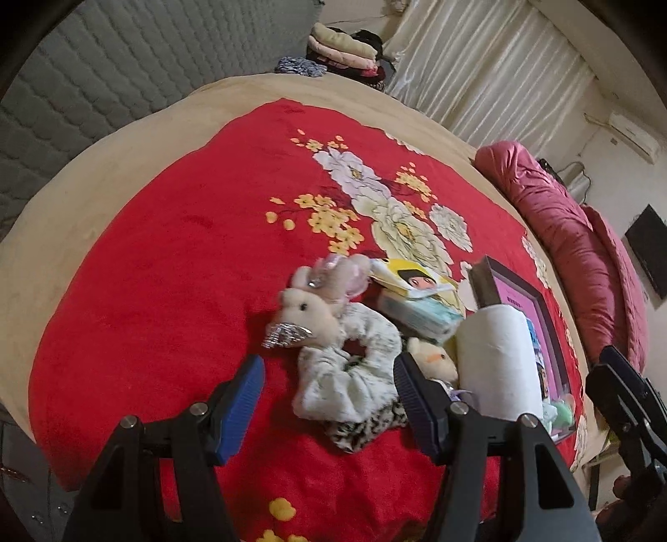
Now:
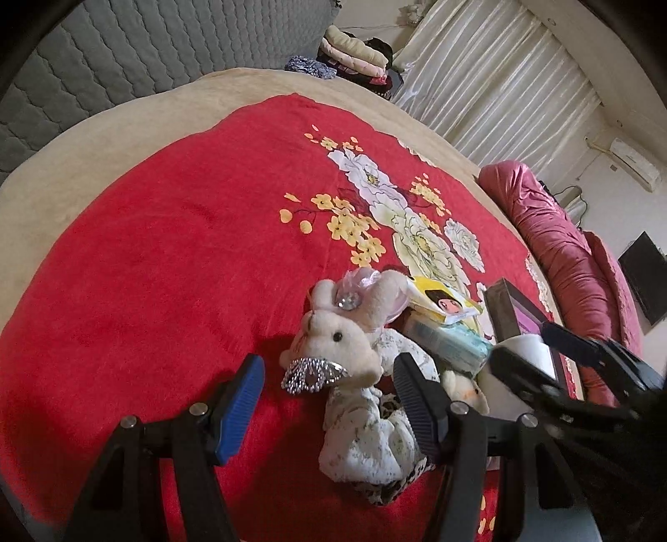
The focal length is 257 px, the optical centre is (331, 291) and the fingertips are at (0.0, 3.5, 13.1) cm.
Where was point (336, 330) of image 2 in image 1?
[302, 302]
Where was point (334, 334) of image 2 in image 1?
[301, 305]
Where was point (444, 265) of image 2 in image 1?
[426, 247]
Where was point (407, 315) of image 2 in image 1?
[377, 292]
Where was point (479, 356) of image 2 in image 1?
[441, 324]
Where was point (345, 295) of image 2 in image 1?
[315, 277]
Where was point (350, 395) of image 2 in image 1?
[315, 351]
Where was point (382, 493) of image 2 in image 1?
[351, 441]
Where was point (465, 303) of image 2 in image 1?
[439, 280]
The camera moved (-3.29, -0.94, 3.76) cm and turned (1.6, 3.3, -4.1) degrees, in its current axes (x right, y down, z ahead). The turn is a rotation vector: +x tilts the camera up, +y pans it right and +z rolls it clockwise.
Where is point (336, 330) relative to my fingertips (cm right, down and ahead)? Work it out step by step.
In image 1: (302, 302)
Lens distortion: small
Without the rotation = (302, 302) rotated by (-1.6, -3.3, 4.1) degrees = (286, 307)
Shift in x = 286 − 336 = -50 px
Pixels from centre = 286 − 331 = -45 px
Depth = (focal length × move right − pixels from centre × move ahead) / shift = (257 × (-3.29) − (-45) × 3.76) / (-50) = (-845.53 − (-169.2)) / (-50) = -676.33 / (-50) = 13.5 cm
Right of the camera = (x − centre x) × depth / focal length = (336 − 331) × 13.5 / 257 = 0.3 cm
Down from the camera = (y − centre y) × depth / focal length = (330 − 291) × 13.5 / 257 = 2.0 cm
Offset = (right, down, depth) − fingertips = (0.3, 2.0, 13.5) − (0.0, 3.5, 13.1) = (0.3, -1.5, 0.4) cm
Between the fingers? maybe
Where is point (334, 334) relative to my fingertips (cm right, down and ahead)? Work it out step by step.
In image 1: (301, 305)
Lens distortion: small
Without the rotation = (301, 305) rotated by (-1.6, -3.3, 4.1) degrees = (285, 310)
Shift in x = 285 − 334 = -49 px
Pixels from centre = 285 − 331 = -46 px
Depth = (focal length × move right − pixels from centre × move ahead) / shift = (257 × (-3.29) − (-46) × 3.76) / (-49) = (-845.53 − (-172.96)) / (-49) = -672.57 / (-49) = 13.7 cm
Right of the camera = (x − centre x) × depth / focal length = (334 − 331) × 13.7 / 257 = 0.2 cm
Down from the camera = (y − centre y) × depth / focal length = (334 − 291) × 13.7 / 257 = 2.3 cm
Offset = (right, down, depth) − fingertips = (0.2, 2.3, 13.7) − (0.0, 3.5, 13.1) = (0.2, -1.2, 0.6) cm
Between the fingers? maybe
